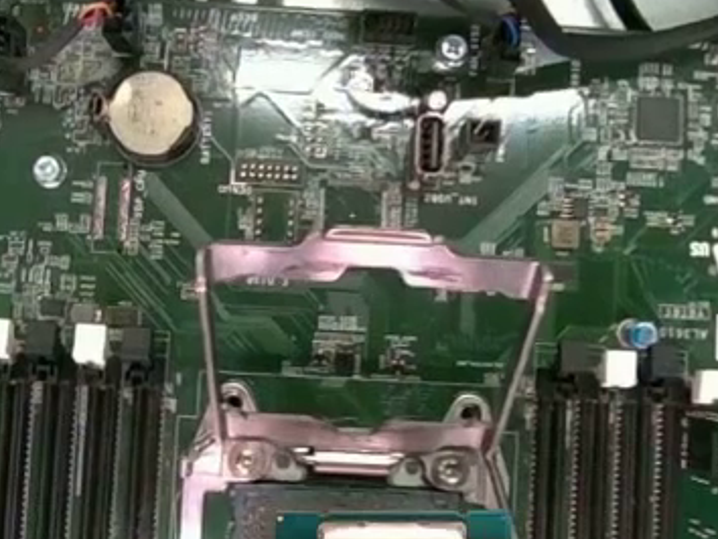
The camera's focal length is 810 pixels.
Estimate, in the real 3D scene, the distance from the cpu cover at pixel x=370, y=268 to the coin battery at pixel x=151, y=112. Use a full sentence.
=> A string stretched from the cpu cover at pixel x=370, y=268 to the coin battery at pixel x=151, y=112 would measure 6 centimeters.
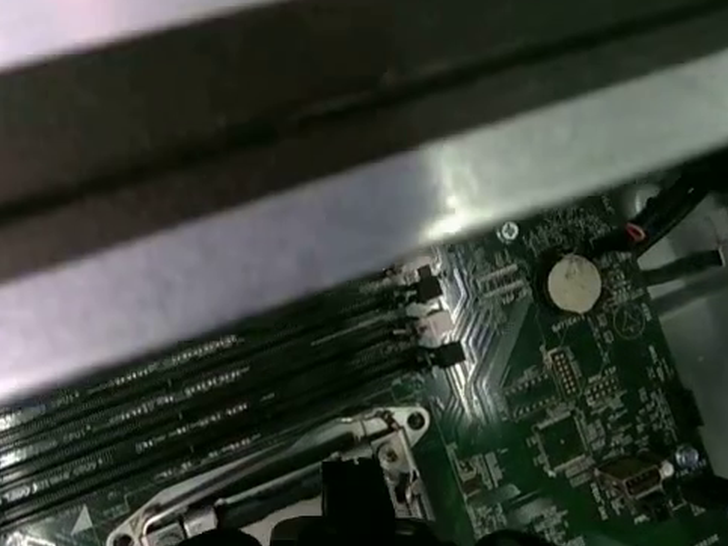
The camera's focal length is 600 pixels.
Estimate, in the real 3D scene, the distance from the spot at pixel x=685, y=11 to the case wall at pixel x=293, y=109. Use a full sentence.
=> A string stretched from the spot at pixel x=685, y=11 to the case wall at pixel x=293, y=109 would measure 3 centimeters.
